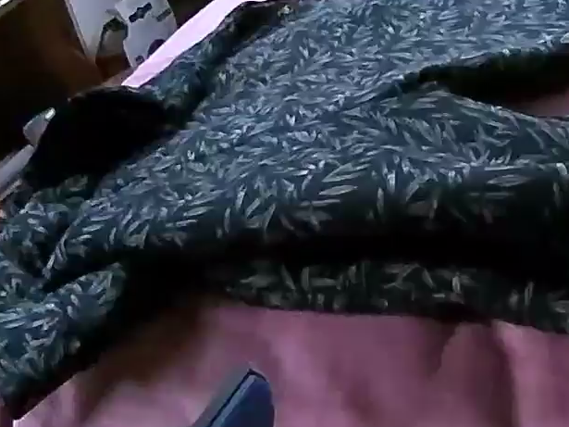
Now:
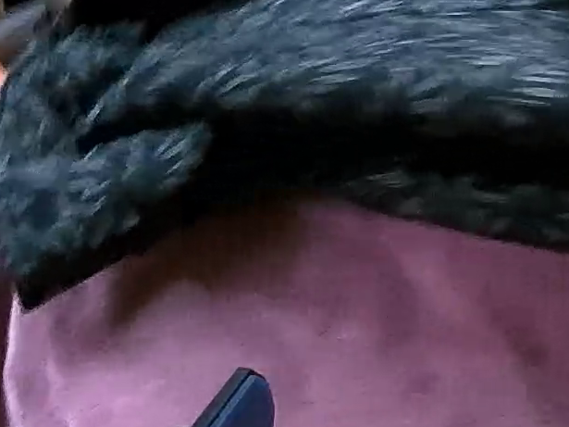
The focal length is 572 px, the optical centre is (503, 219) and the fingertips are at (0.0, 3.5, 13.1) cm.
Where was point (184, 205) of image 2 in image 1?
[119, 325]
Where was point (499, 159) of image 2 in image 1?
[327, 252]
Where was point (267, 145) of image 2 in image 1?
[168, 270]
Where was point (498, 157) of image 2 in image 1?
[326, 250]
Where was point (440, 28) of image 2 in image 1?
[294, 141]
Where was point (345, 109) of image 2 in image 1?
[208, 235]
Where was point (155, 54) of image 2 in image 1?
[90, 206]
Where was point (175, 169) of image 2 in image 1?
[103, 301]
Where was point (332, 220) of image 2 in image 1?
[223, 320]
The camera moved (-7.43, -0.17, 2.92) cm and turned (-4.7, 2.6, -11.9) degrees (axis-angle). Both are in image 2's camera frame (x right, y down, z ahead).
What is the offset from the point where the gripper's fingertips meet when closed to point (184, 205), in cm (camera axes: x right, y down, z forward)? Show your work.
Match in image 1: (119, 325)
Lens distortion: too large to triangulate
Estimated depth ≈ 17.1 cm
Right of the camera ≈ -10.7 cm
Down from the camera ≈ -0.5 cm
From the fingertips = (right, down, depth) - fingertips = (-10.7, -0.5, 17.1) - (0.0, 3.5, 13.1) = (-10.7, -4.0, 4.0) cm
Would the fingertips close on that exact spot? no
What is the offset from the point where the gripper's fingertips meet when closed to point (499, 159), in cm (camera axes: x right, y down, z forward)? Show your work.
Match in image 1: (327, 252)
Lens distortion: small
Without the rotation = (327, 252) rotated by (4.7, -2.6, 11.9) degrees = (300, 165)
Parallax in x = 300 - 499 = -199 px
Pixels from centre = 300 - 503 = -203 px
Depth = (focal length * move right - pixels from centre * move ahead) / parallax = (572 * (-7.43) - (-203) * 2.92) / (-199) = (-4249.96 - (-592.76)) / (-199) = -3657.2 / (-199) = 18.4 cm
Right of the camera = (x - centre x) * depth / focal length = (499 - 503) * 18.4 / 572 = -0.1 cm
Down from the camera = (y - centre y) * depth / focal length = (159 - 219) * 18.4 / 572 = -1.9 cm
From the fingertips = (right, down, depth) - fingertips = (-0.1, -1.9, 18.4) - (0.0, 3.5, 13.1) = (-0.1, -5.4, 5.3) cm
Would the fingertips close on that exact spot? no
